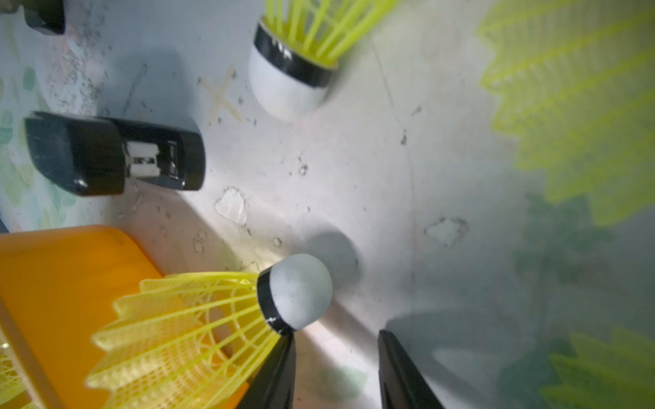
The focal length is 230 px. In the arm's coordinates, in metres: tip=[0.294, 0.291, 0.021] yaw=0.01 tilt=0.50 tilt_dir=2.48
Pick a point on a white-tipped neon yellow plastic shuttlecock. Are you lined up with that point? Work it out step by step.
White-tipped neon yellow plastic shuttlecock: at (571, 69)
Going straight down, the gripper lands at: (339, 324)
Gap right in the picture ~ 0.067 m
Gap up in the picture ~ 0.090 m
Picture right, in the arm's axes = (cos(yaw), sin(yaw)) = (cos(0.01), sin(0.01)) = (1.000, 0.010)
Picture up, in the arm's axes = (-sin(yaw), cos(yaw)) = (-0.010, 1.000)
Move = gap right * picture right + gap up * picture up = 0.067 * (1.000, 0.010) + 0.090 * (-0.010, 1.000) = (0.066, 0.091) m
Target = tip + move = (0.294, 0.291) + (0.066, 0.091) = (0.360, 0.382) m
Distance to move = sqrt(0.066**2 + 0.091**2) = 0.112 m
Lined up (within 0.02 m)? 0.112 >= 0.02, so no
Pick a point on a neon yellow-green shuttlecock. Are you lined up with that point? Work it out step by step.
Neon yellow-green shuttlecock: at (331, 34)
Going straight down, the gripper lands at: (339, 324)
Gap right in the picture ~ 0.000 m
Gap up in the picture ~ 0.106 m
Picture right, in the arm's axes = (cos(yaw), sin(yaw)) = (cos(0.01), sin(0.01)) = (1.000, 0.010)
Picture up, in the arm's axes = (-sin(yaw), cos(yaw)) = (-0.010, 1.000)
Move = gap right * picture right + gap up * picture up = 0.000 * (1.000, 0.010) + 0.106 * (-0.010, 1.000) = (-0.001, 0.106) m
Target = tip + move = (0.294, 0.291) + (-0.001, 0.106) = (0.293, 0.397) m
Distance to move = sqrt((-0.001)**2 + 0.106**2) = 0.106 m
Lined up (within 0.02 m)? 0.106 >= 0.02, so no
